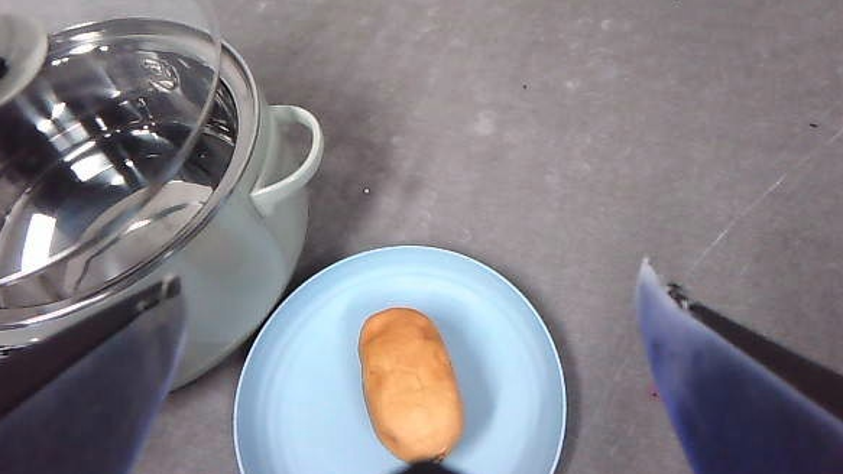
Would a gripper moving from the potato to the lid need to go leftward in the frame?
yes

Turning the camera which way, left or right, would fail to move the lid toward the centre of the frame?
right

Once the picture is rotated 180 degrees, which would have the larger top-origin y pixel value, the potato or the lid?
the lid

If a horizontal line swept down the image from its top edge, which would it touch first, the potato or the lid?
the lid

